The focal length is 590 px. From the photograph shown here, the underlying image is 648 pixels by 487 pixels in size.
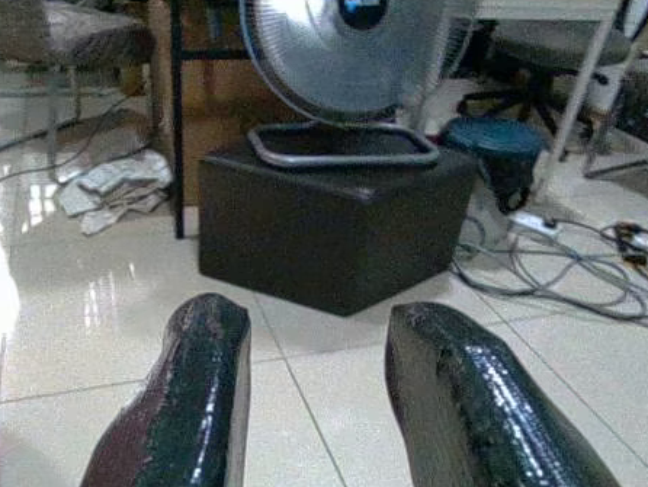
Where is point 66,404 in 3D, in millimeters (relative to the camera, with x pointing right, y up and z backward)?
(-439, -274, -963)

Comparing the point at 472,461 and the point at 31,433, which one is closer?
the point at 472,461

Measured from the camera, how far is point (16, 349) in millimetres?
1051

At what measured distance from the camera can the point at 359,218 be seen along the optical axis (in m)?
1.10

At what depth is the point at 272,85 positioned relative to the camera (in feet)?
3.70

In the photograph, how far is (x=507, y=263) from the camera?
146.1 cm

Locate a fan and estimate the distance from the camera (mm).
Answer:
(361, 23), 1085 mm

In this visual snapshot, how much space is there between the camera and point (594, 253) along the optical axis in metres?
1.54

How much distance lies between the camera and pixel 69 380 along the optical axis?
1008 mm

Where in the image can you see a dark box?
[333, 223]

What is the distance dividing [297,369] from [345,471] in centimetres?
22.5

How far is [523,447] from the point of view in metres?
0.06

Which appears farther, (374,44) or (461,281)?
(461,281)

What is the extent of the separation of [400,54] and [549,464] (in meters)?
1.12

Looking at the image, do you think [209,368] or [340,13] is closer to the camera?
[209,368]

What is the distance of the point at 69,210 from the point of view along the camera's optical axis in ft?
4.82

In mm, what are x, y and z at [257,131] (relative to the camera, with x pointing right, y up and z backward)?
(-138, 231, -1233)

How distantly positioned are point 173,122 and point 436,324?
4.273ft

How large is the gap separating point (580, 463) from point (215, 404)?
0.129ft
